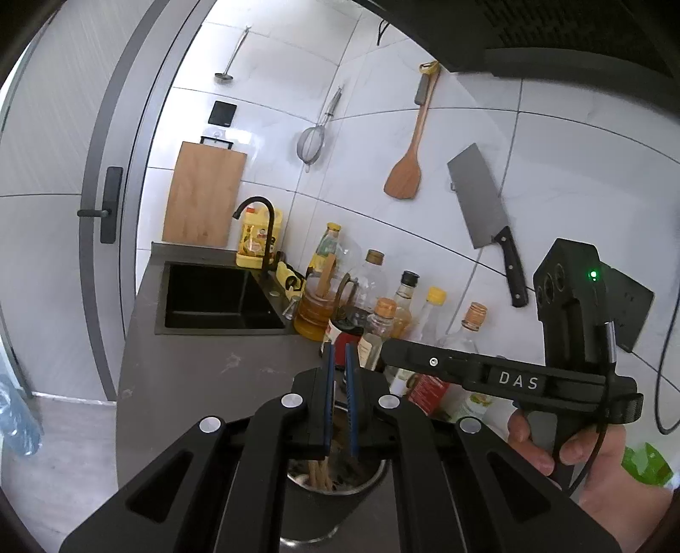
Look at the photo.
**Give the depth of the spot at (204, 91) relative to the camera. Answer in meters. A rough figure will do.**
0.63

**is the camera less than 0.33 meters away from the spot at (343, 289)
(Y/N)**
N

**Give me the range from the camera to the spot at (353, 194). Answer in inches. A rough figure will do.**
27

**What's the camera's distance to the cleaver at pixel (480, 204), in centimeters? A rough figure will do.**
39

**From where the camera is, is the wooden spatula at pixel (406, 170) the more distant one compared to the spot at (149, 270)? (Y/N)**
N

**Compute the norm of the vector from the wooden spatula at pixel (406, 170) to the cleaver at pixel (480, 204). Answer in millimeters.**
204

